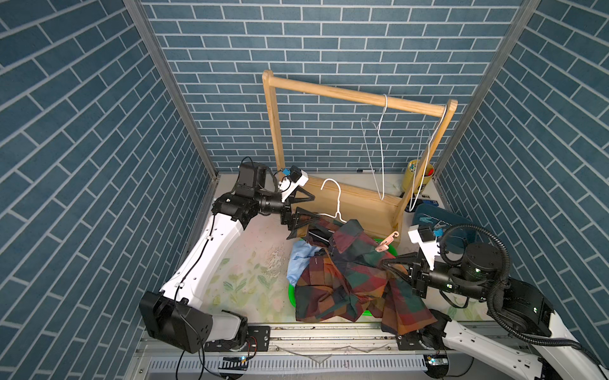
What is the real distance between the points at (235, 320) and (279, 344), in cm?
20.8
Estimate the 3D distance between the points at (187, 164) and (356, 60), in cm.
82.0
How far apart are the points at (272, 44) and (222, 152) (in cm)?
57.7
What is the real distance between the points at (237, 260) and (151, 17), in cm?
88.0
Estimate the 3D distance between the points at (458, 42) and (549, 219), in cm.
63.3
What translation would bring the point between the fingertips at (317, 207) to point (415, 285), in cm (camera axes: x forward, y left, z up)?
-16.3, -20.8, -15.5
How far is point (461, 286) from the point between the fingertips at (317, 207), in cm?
37.3
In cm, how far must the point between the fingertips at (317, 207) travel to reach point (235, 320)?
37.7
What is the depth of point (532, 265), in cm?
72.0
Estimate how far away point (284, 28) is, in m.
0.766
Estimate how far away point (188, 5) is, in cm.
72.4
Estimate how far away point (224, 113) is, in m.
1.007
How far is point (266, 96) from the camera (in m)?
0.726
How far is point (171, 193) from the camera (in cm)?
91.8
